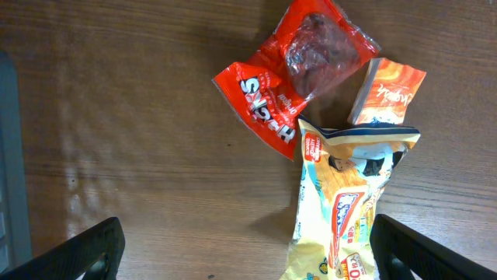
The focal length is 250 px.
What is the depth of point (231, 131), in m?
0.292
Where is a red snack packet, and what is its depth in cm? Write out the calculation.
Position in the image: (316, 50)
Opposite edges: (246, 125), (348, 21)
Size in the image = √((348 - 246)² + (125 - 21)²) = 146 px
Physical size ≈ 14.0 cm
Depth = focal length × physical size / size in the image = 250 × 14.0 / 146 = 24.0 cm
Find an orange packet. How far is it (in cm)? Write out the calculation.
Position in the image: (392, 81)
Opposite edges: (376, 122), (399, 64)
Size in the image = √((399 - 376)² + (122 - 64)²) = 62 px
Physical size ≈ 6.2 cm
Depth = focal length × physical size / size in the image = 250 × 6.2 / 62 = 25.0 cm
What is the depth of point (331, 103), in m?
0.290
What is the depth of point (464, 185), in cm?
31.5
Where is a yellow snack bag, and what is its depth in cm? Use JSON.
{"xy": [352, 156], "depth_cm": 24.6}
